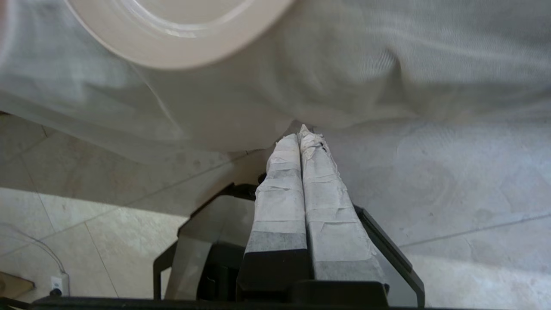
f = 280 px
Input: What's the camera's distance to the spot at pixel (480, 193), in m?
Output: 0.557m
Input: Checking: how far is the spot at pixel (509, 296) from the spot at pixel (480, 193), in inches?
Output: 9.1in
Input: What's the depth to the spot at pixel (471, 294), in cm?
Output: 59.7cm
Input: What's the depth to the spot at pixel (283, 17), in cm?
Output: 15.2cm
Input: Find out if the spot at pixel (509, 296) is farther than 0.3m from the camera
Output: yes
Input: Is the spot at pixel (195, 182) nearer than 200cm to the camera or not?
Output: yes
